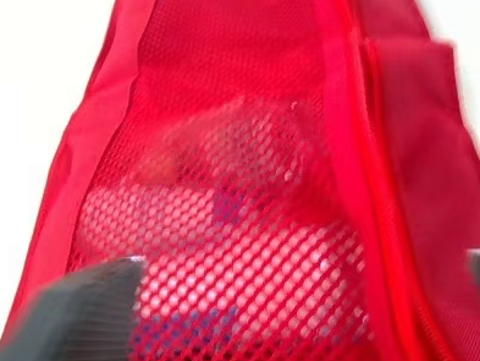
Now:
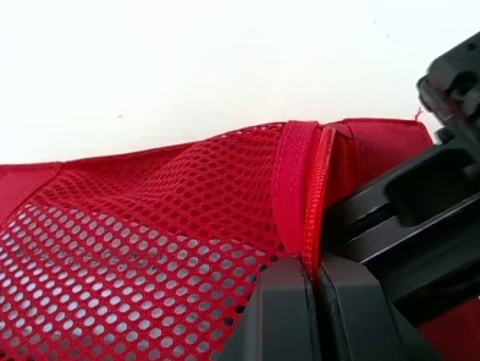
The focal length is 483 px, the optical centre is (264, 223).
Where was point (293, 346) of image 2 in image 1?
on the gripper
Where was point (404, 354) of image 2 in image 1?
on the gripper
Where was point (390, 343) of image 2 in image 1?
on the gripper
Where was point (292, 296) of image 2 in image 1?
on the gripper
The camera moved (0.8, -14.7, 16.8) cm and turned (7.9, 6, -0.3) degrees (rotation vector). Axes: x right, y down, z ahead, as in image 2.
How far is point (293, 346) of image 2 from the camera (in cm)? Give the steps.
Same point in image 1: it moves with the camera, so can't triangulate
Depth ≈ 6.5 cm
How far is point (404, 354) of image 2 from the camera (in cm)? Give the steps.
Same point in image 1: it moves with the camera, so can't triangulate
Depth ≈ 6.4 cm
